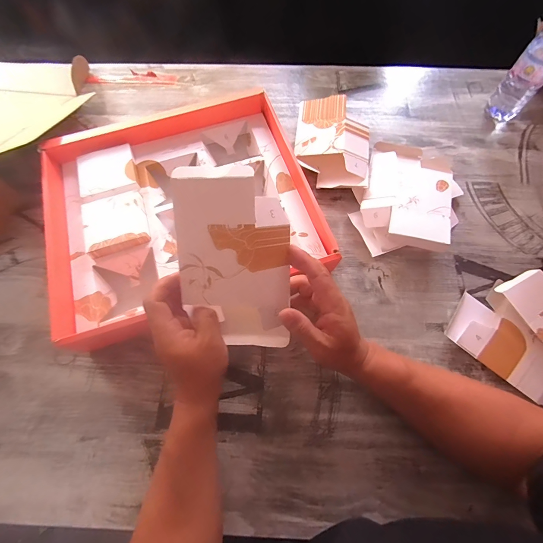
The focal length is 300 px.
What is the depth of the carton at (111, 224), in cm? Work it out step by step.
Opposite edges: (83, 232), (146, 215)
Real size ≈ 9.7 cm
Size in the image = sqrt((146 - 83)^2 + (232 - 215)^2) = 65 px
Distance = focal length * real size / size in the image = 300 * 9.7 / 65 = 44.8 cm
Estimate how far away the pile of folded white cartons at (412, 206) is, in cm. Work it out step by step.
Opposite edges: (353, 192), (463, 192)
Real size ≈ 17.7 cm
Size in the image = 463 - 353 = 110 px
Distance = focal length * real size / size in the image = 300 * 17.7 / 110 = 48.3 cm
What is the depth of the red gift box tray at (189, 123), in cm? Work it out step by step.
Opposite edges: (50, 336), (336, 239)
Real size ≈ 46.9 cm
Size in the image = sqrt((336 - 50)^2 + (336 - 239)^2) = 302 px
Distance = focal length * real size / size in the image = 300 * 46.9 / 302 = 46.6 cm
